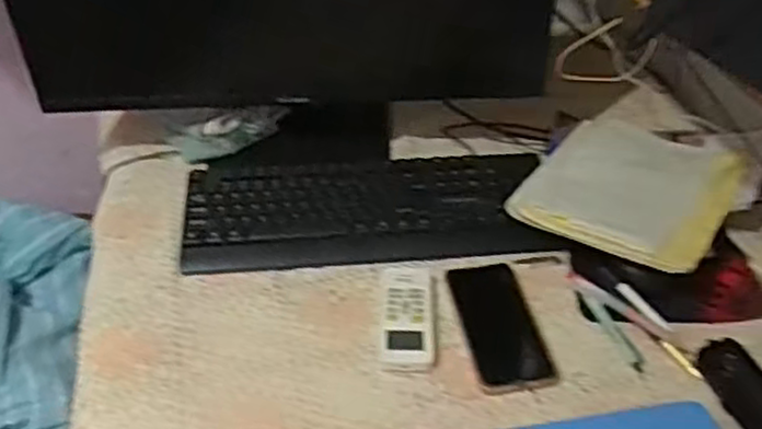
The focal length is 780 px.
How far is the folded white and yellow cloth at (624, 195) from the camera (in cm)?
88.4
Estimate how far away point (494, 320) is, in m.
0.779
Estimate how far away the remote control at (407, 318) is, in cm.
79.8
